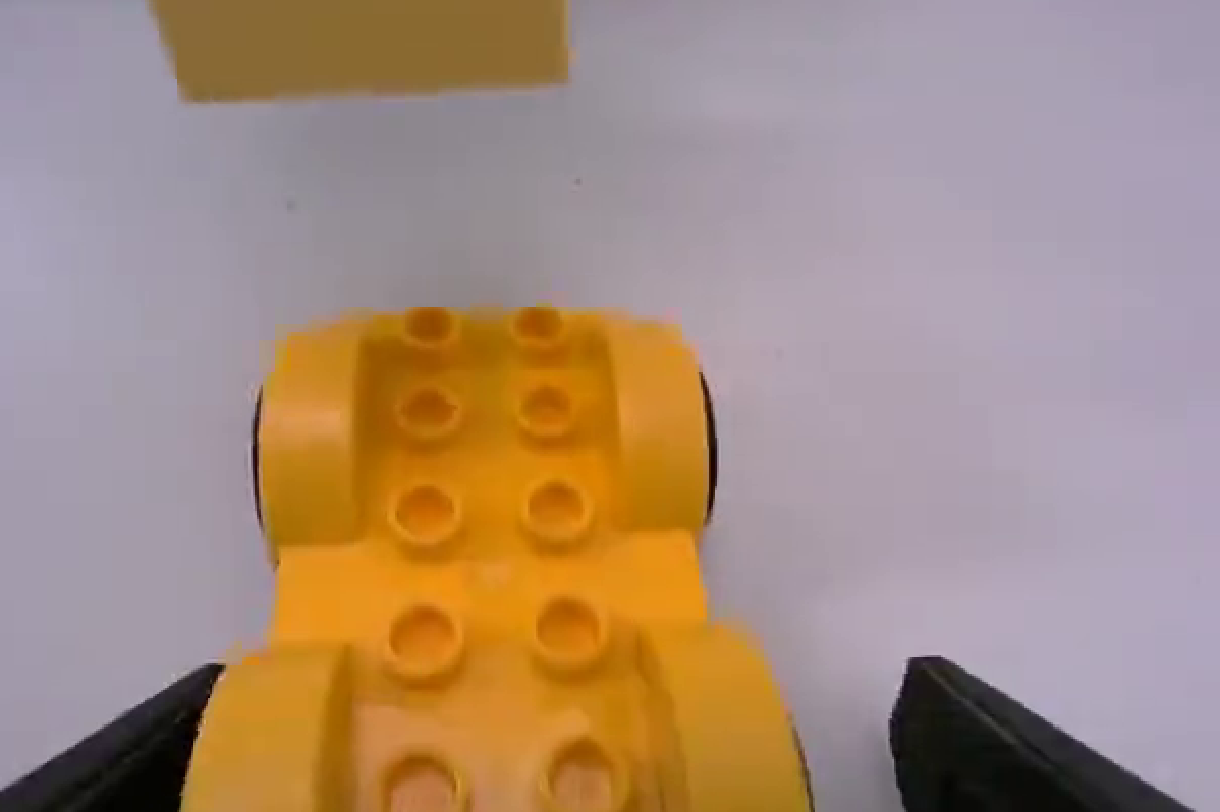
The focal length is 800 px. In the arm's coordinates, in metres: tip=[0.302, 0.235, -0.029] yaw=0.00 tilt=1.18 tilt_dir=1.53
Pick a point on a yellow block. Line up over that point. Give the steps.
Yellow block: pixel (275, 7)
Spot straight below the gripper: (576, 707)
Error right in the image ≈ -0.029 m
Error up in the image ≈ 0.025 m
Image right, in the arm's axes = (cos(yaw), sin(yaw)) = (cos(0.00), sin(0.00)) = (1.000, 0.000)
Image up, in the arm's axes = (-sin(yaw), cos(yaw)) = (0.000, 1.000)
Move = error right × image right + error up × image up = -0.029 × (1.000, 0.000) + 0.025 × (0.000, 1.000) = (-0.029, 0.025) m
Goal = tip + move = (0.302, 0.235) + (-0.029, 0.025) = (0.273, 0.260) m
Distance to move = √((-0.029)² + 0.025²) = 0.038 m
Lined up before the move (within 0.02 m)? 0.038 ≥ 0.02, so no
